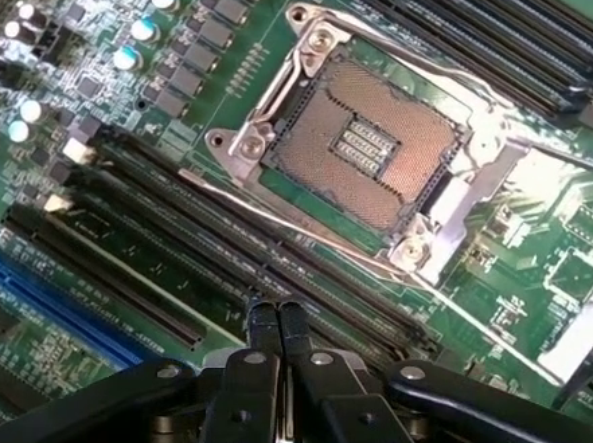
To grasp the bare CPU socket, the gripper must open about 59 mm.
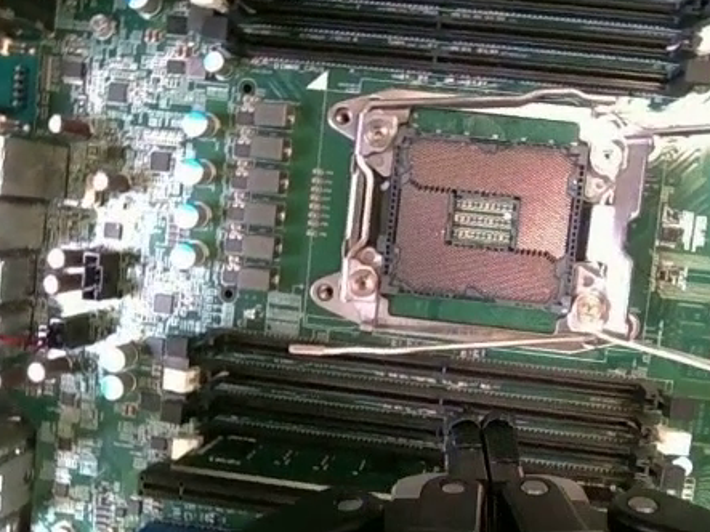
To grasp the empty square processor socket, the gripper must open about 58 mm.
